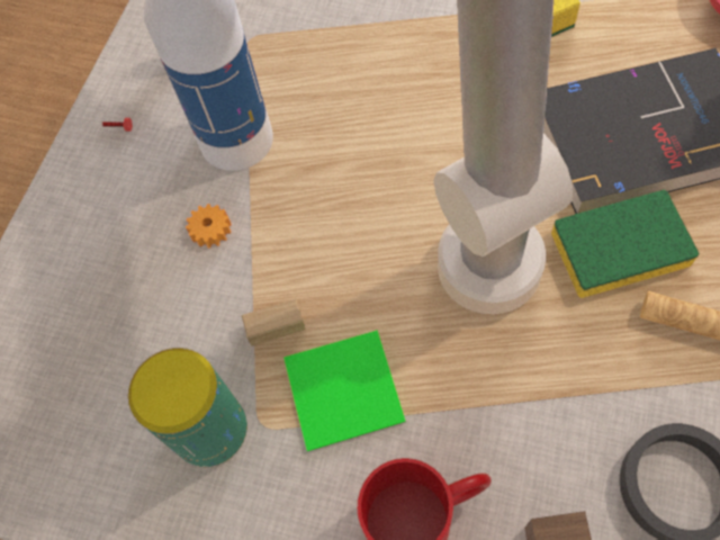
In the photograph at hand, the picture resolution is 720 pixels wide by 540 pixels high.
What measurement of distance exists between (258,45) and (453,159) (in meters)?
0.261

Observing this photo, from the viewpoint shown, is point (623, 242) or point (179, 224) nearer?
point (623, 242)

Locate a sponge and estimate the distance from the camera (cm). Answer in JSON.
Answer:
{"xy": [623, 243], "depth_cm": 72.8}

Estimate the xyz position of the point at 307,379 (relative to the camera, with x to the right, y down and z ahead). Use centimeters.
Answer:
(-4.6, 9.7, 71.5)

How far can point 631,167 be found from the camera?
75.9 cm

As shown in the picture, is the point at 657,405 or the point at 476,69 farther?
the point at 657,405

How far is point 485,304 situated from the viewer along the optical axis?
71.1 cm

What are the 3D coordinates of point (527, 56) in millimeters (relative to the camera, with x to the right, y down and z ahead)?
(100, -128, 477)

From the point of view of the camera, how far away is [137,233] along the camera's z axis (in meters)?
0.800

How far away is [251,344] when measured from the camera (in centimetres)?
73.3

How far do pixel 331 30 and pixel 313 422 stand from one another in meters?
0.444

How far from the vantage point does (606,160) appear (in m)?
0.764

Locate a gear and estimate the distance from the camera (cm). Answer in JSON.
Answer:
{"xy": [210, 232], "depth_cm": 77.7}

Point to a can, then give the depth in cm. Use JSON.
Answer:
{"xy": [188, 406], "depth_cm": 59.0}

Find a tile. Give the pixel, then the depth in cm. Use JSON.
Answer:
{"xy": [343, 390], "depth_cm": 70.8}

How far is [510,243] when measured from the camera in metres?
0.651

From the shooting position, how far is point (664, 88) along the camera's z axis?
79.6 cm

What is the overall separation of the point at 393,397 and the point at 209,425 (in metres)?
0.169

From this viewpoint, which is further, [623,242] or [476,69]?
[623,242]

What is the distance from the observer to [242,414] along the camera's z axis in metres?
0.686

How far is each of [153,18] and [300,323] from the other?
0.283 m
